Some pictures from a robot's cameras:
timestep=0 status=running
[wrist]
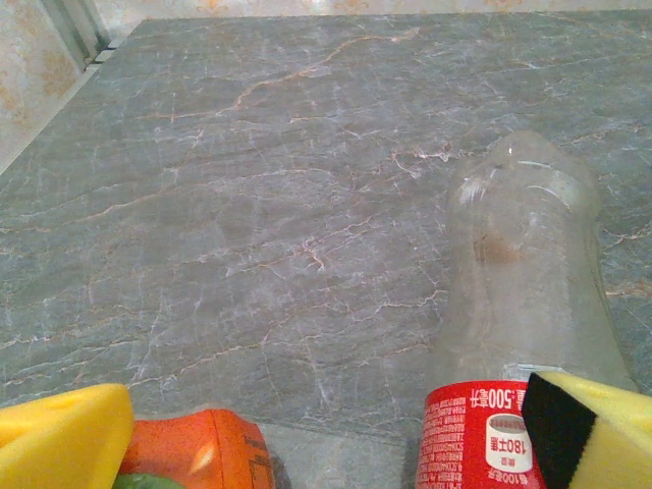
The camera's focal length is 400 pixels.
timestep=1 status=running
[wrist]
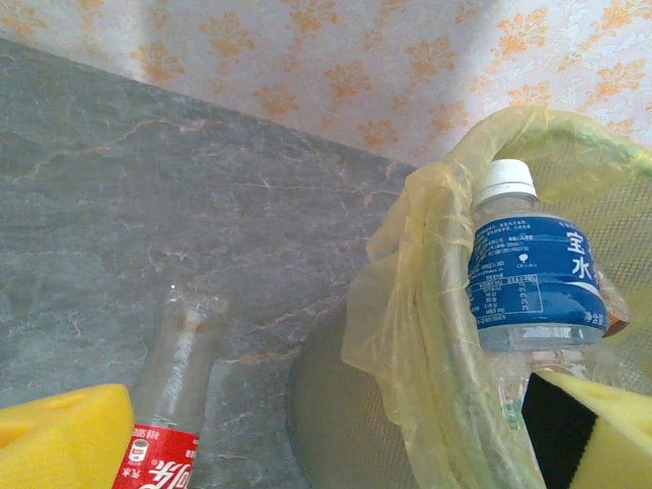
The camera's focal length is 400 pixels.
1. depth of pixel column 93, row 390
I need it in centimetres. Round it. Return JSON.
{"answer_cm": 9}
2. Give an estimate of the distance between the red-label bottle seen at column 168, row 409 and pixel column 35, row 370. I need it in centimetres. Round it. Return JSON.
{"answer_cm": 12}
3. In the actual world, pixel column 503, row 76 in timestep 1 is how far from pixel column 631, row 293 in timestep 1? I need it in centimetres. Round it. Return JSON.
{"answer_cm": 29}
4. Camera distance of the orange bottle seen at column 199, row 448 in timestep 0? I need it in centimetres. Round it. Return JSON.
{"answer_cm": 11}
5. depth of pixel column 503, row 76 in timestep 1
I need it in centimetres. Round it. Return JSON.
{"answer_cm": 46}
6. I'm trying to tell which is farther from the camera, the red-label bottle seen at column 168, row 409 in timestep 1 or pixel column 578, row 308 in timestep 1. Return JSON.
{"answer": "red-label bottle seen at column 168, row 409 in timestep 1"}
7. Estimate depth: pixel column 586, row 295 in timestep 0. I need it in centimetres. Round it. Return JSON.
{"answer_cm": 13}
